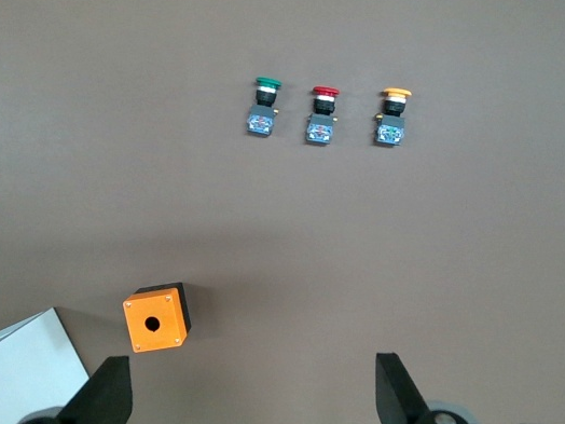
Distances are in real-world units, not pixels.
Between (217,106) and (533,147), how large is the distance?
468 millimetres

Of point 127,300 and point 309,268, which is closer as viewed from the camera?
point 127,300

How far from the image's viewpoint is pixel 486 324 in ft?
2.11

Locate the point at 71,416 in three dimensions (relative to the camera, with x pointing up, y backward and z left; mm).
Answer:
(-57, -114, 58)

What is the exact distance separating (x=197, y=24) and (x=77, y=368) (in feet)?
1.82

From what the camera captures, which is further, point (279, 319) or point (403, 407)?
point (279, 319)

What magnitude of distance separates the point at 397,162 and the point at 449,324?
0.866 feet

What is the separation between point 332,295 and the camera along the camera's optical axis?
2.112 ft

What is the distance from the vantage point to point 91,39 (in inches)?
23.77

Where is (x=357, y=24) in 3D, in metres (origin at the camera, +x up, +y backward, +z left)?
(0.268, -0.592, -0.107)

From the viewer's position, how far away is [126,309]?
0.59 metres

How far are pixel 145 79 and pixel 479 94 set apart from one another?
488mm

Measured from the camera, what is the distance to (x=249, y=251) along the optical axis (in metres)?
0.64

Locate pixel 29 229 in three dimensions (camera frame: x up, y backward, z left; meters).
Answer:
(-0.027, -0.641, 0.393)

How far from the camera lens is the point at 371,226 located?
24.76 inches

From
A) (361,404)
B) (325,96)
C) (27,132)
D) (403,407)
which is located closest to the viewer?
(403,407)

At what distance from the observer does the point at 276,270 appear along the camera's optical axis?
64.1 cm

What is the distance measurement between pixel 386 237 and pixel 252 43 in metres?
0.35

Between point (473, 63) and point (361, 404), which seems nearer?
point (473, 63)

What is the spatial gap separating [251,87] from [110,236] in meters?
0.31

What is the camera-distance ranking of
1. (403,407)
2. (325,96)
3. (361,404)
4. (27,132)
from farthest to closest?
(361,404) > (27,132) > (325,96) > (403,407)

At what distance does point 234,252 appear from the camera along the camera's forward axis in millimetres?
639

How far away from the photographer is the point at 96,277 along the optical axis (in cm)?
64.9
